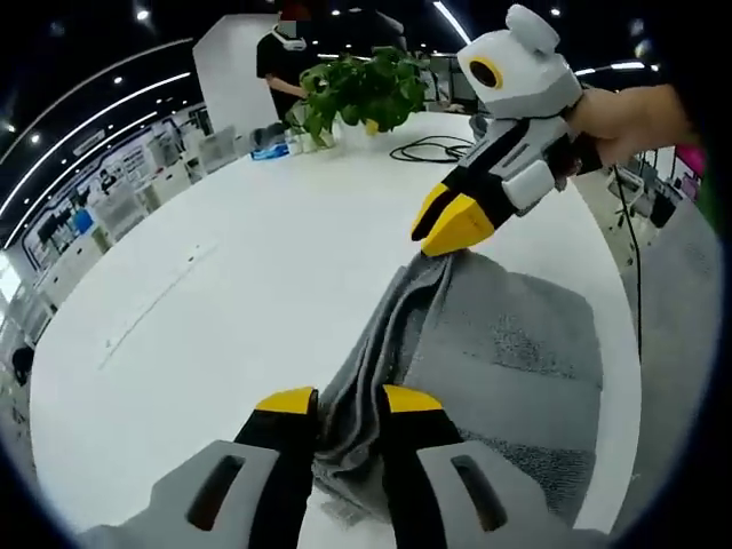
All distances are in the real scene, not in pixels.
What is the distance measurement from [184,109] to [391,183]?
6540 millimetres

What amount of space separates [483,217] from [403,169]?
14.50 inches

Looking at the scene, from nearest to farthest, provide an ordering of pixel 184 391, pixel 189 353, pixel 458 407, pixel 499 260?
pixel 458 407 → pixel 184 391 → pixel 189 353 → pixel 499 260

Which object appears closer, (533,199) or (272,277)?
(533,199)

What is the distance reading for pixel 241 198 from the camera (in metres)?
0.460

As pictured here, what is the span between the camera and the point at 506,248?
24.5 cm

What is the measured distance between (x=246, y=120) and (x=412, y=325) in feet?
10.837

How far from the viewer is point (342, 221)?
32.3cm

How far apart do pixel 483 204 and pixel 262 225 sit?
31.6 cm

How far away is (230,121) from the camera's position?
7.982ft

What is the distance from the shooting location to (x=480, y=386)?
0.370ft

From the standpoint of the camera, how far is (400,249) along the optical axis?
0.866ft

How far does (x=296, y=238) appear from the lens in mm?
306

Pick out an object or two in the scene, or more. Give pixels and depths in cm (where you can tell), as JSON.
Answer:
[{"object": "white table", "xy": [252, 275], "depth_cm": 26.4}, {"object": "potted plant", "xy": [360, 89], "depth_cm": 44.2}, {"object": "towel", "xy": [503, 355]}]

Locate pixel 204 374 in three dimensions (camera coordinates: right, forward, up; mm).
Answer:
(-138, 173, -86)

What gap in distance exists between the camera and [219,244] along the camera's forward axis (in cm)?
33.1

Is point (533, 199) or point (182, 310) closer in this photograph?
point (533, 199)

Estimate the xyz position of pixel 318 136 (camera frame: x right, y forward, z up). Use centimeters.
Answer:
(-10.0, 53.0, 35.5)
